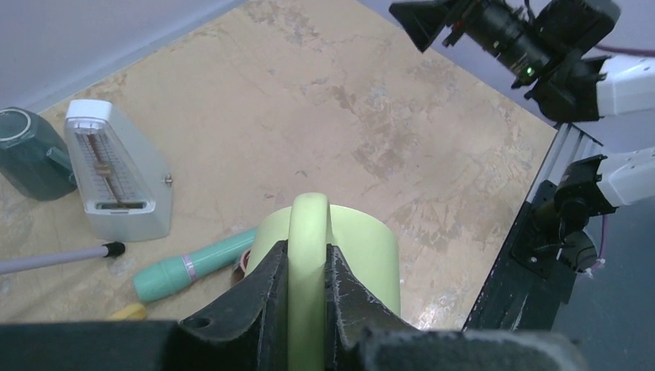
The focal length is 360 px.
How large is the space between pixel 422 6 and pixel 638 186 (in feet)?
1.206

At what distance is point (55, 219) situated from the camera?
0.482m

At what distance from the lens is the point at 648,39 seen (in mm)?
616

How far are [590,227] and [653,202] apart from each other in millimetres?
185

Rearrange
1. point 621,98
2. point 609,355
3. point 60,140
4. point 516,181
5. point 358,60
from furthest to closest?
point 358,60 > point 516,181 > point 609,355 > point 60,140 > point 621,98

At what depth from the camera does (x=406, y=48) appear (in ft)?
2.682

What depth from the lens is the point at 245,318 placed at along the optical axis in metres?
0.074

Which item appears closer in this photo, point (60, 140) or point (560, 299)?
point (60, 140)

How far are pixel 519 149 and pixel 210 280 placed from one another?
63.2cm

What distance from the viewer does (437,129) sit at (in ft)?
2.326

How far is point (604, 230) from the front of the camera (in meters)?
0.605

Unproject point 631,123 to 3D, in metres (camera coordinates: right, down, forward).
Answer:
(0.608, -0.125, 0.717)

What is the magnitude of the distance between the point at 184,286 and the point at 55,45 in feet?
1.406

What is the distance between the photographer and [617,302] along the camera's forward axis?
581 mm

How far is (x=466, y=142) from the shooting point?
0.707 metres

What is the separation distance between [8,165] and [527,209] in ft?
2.528

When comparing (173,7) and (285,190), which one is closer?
(285,190)

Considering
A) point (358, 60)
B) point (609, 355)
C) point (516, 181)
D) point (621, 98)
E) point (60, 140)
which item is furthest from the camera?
point (358, 60)

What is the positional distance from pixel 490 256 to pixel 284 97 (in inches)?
17.82

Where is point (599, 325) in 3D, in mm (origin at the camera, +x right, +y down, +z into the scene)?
(424, 218, 554)

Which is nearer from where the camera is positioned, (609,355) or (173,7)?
(609,355)

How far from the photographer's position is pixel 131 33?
647 millimetres

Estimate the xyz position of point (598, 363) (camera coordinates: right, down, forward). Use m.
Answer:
(0.399, 0.262, 0.522)
